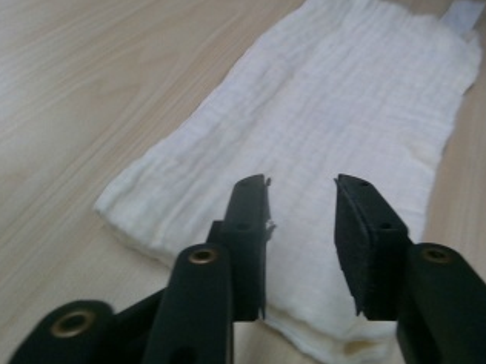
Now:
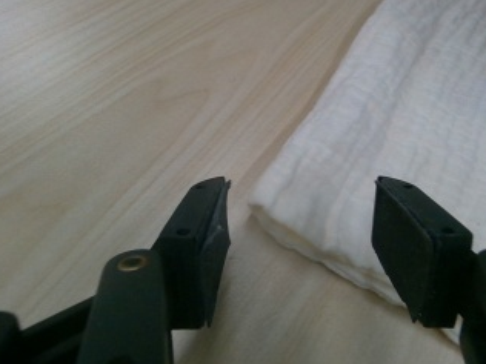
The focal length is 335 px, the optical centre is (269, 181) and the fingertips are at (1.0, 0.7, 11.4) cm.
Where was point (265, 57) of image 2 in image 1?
[185, 57]
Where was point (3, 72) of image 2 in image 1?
out of view
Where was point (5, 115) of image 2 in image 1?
out of view
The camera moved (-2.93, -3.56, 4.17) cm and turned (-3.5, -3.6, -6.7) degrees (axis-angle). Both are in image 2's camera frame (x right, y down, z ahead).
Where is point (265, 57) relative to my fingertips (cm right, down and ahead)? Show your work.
In image 1: (185, 57)
Lens distortion: small
Without the rotation = (185, 57) rotated by (3.5, 3.6, 6.7) degrees = (222, 27)
Shift in x = 222 - 265 = -43 px
Pixels from centre = 222 - 269 = -47 px
Depth = (focal length · move right - pixels from centre · move ahead) / shift = (335 · (-2.93) - (-47) · 4.17) / (-43) = (-981.55 - (-195.99)) / (-43) = -785.56 / (-43) = 18.3 cm
Right of the camera = (x - centre x) · depth / focal length = (265 - 269) · 18.3 / 335 = -0.2 cm
Down from the camera = (y - centre y) · depth / focal length = (57 - 181) · 18.3 / 335 = -6.8 cm
Offset = (right, down, depth) - fingertips = (-0.2, -6.8, 18.3) - (1.0, 0.7, 11.4) = (-1.2, -7.5, 6.9) cm
Between the fingers? no
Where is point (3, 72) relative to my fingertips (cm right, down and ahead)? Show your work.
In image 1: out of view, so can't triangulate
Estimated depth ≈ 15.1 cm
Right of the camera = (x - centre x) · depth / focal length = (3 - 269) · 15.1 / 335 = -12.0 cm
Down from the camera = (y - centre y) · depth / focal length = (72 - 181) · 15.1 / 335 = -4.9 cm
Offset = (right, down, depth) - fingertips = (-12.0, -4.9, 15.1) - (1.0, 0.7, 11.4) = (-13.0, -5.6, 3.7) cm
Between the fingers? no
